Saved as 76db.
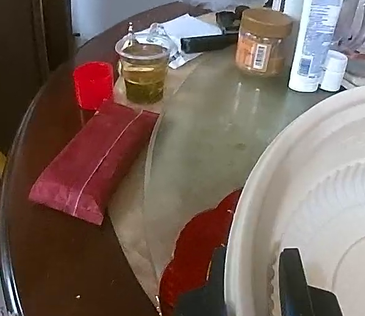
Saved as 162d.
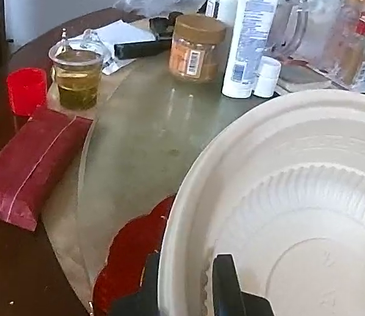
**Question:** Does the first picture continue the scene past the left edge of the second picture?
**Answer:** yes

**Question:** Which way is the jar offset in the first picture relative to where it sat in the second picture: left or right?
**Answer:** right

